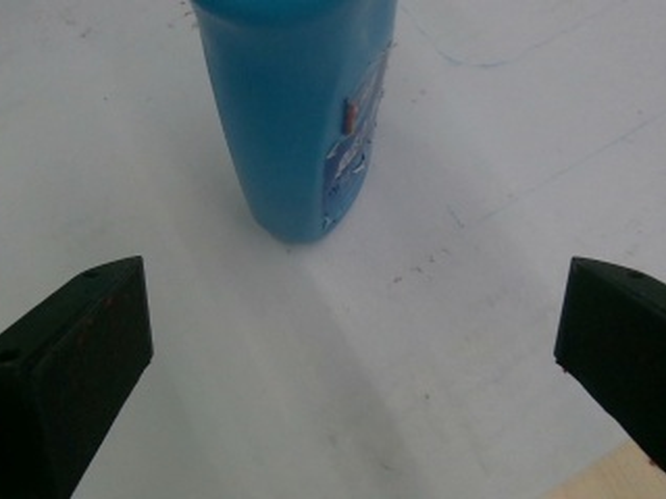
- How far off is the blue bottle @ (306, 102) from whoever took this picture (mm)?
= 128
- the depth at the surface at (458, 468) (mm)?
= 209
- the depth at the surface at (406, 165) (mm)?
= 250
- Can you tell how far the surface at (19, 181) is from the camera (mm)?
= 240
